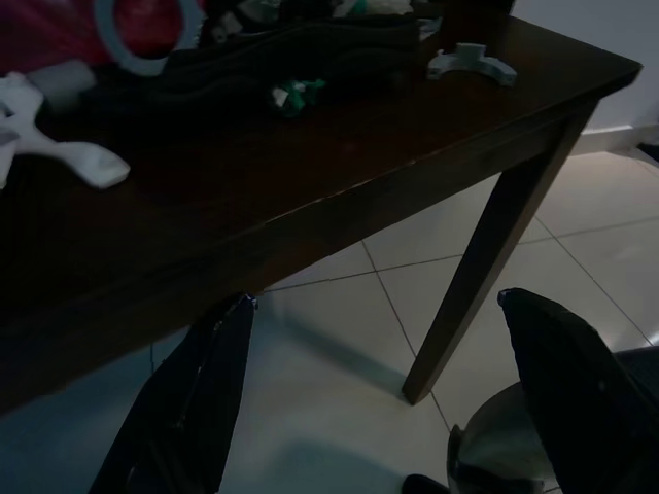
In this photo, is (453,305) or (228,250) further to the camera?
(453,305)

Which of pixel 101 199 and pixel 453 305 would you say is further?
pixel 453 305

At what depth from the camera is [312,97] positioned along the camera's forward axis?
28.5cm

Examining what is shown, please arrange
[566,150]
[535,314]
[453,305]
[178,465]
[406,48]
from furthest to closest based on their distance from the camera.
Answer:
1. [453,305]
2. [566,150]
3. [406,48]
4. [535,314]
5. [178,465]

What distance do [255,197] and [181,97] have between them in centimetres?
7.4

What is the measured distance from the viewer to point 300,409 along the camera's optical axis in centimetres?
88.6

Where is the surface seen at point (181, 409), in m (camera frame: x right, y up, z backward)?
(-0.025, -0.027, -0.068)

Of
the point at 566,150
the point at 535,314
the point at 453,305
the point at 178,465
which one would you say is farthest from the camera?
the point at 453,305

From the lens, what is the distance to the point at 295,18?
0.318 metres

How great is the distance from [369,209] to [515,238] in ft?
1.066

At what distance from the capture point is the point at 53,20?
24.4 cm

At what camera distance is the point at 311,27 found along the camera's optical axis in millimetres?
254

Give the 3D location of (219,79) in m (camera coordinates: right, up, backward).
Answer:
(-0.069, 0.097, -0.246)

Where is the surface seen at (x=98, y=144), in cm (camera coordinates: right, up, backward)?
(-14.0, 5.9, -24.5)

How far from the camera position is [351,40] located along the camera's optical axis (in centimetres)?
27.2

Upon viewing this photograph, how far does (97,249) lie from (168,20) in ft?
0.545

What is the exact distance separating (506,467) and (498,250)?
246 mm

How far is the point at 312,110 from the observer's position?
0.292 meters

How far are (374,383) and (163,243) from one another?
81.8 cm

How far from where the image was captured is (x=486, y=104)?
324 mm

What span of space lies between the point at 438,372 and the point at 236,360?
720mm

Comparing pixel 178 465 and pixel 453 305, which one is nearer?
pixel 178 465

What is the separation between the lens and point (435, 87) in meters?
0.335
